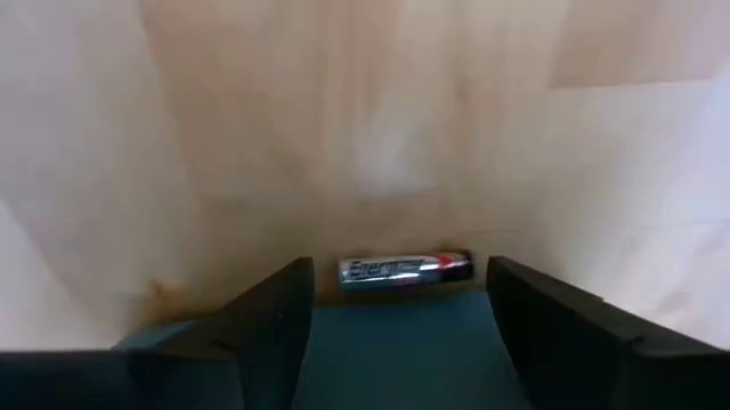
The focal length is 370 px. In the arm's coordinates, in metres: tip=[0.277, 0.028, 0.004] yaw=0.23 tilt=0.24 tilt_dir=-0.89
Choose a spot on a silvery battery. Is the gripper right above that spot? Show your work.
Silvery battery: pixel (402, 270)
Going straight down, the gripper lands at: (396, 244)
Error right in the image ≈ 0.001 m
Error up in the image ≈ -0.006 m
Image right, in the arm's axes = (cos(yaw), sin(yaw)) = (cos(0.23), sin(0.23)) = (0.974, 0.228)
Image up, in the arm's axes = (-sin(yaw), cos(yaw)) = (-0.228, 0.974)
Move = error right × image right + error up × image up = 0.001 × (0.974, 0.228) + (-0.006) × (-0.228, 0.974) = (0.002, -0.006) m
New position = tip + move = (0.277, 0.028) + (0.002, -0.006) = (0.279, 0.022) m
Length of the move = √(0.002² + (-0.006)²) = 0.006 m
Lined up (within 0.02 m)? 0.006 < 0.02, so yes
